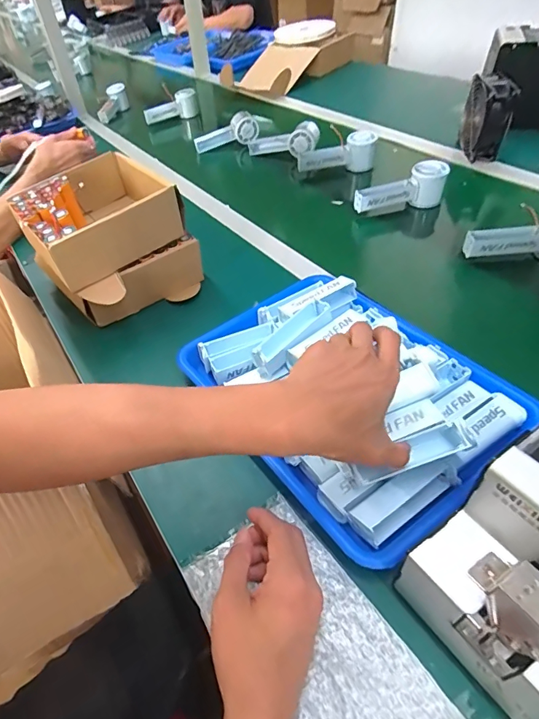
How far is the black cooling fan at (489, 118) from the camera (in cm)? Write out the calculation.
Edge pixels: (497, 74), (472, 163)
Actual size ≈ 17.3 cm
Apparent size = √((497 - 472)² + (163 - 74)²) = 92 px
Focal length ≈ 430 px
Depth = focal length · actual size / apparent size = 430 · 17.3 / 92 = 80.9 cm
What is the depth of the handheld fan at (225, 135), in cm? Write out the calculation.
Edge pixels: (197, 153), (256, 117)
Actual size ≈ 16.4 cm
Apparent size = √((256 - 197)² + (153 - 117)²) = 69 px
Depth = focal length · actual size / apparent size = 430 · 16.4 / 69 = 102.2 cm
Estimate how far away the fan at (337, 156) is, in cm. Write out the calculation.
Edge pixels: (297, 158), (374, 158)
Actual size ≈ 15.5 cm
Apparent size = 374 - 297 = 77 px
Depth = focal length · actual size / apparent size = 430 · 15.5 / 77 = 86.6 cm
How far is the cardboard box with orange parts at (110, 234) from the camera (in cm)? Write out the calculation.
Edge pixels: (39, 255), (174, 186)
Actual size ≈ 22.3 cm
Apparent size = √((174 - 39)² + (255 - 186)²) = 152 px
Depth = focal length · actual size / apparent size = 430 · 22.3 / 152 = 63.1 cm
